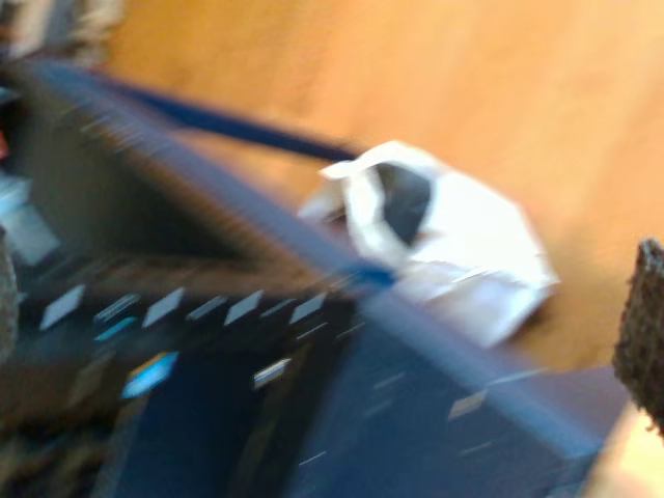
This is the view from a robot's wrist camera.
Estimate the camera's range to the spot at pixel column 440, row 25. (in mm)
618
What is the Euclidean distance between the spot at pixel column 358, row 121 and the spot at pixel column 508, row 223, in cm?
22.3
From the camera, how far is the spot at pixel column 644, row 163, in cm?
48.1
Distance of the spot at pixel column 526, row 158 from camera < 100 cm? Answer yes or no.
yes
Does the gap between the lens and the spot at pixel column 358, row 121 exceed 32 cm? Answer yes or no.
yes
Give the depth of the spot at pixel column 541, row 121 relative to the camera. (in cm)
54.2
